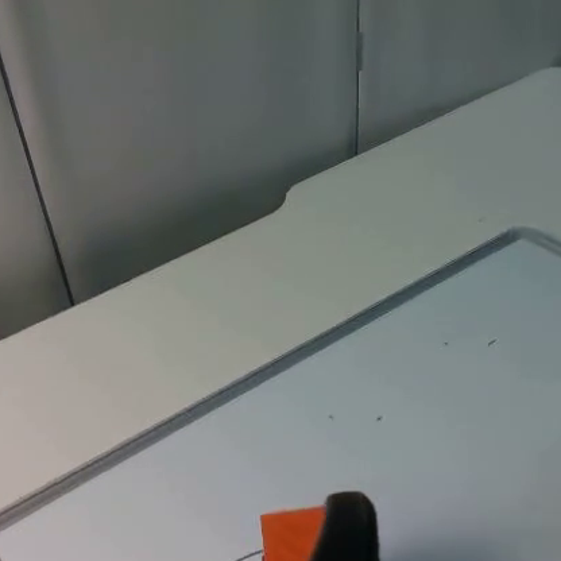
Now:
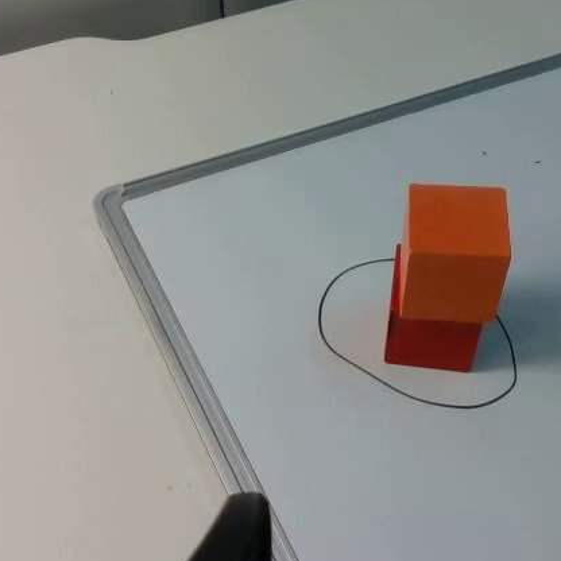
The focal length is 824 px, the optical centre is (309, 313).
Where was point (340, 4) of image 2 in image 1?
[182, 275]
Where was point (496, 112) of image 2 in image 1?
[338, 369]
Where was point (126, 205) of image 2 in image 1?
out of view
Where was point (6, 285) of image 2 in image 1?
out of view
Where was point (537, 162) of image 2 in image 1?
[381, 416]
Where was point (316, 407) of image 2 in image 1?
out of view
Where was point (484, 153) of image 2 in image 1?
[333, 414]
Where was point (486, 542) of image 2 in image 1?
out of view
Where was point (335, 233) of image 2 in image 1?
[206, 531]
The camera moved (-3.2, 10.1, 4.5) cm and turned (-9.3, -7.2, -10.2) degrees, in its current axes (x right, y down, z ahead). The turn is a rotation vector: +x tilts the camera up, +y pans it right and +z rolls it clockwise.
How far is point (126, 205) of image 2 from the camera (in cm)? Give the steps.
Match in image 1: out of view, so can't triangulate
Estimated depth ≈ 57.3 cm
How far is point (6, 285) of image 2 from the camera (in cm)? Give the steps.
Match in image 1: out of view, so can't triangulate
Estimated depth ≈ 53.1 cm
